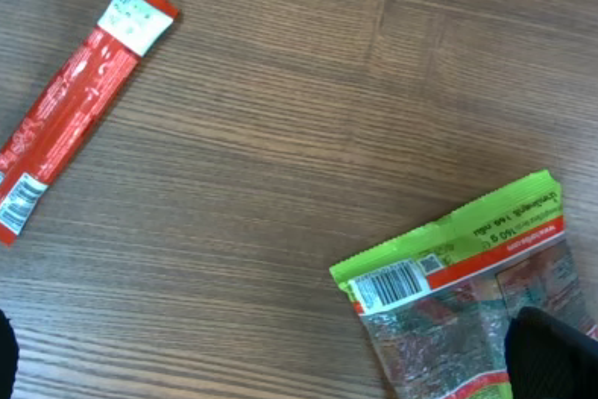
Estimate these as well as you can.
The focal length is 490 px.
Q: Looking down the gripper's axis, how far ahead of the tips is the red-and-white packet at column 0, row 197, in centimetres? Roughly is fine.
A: ~15 cm
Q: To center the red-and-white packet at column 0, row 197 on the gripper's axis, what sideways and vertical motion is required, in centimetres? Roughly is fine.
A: left 13 cm, then down 6 cm
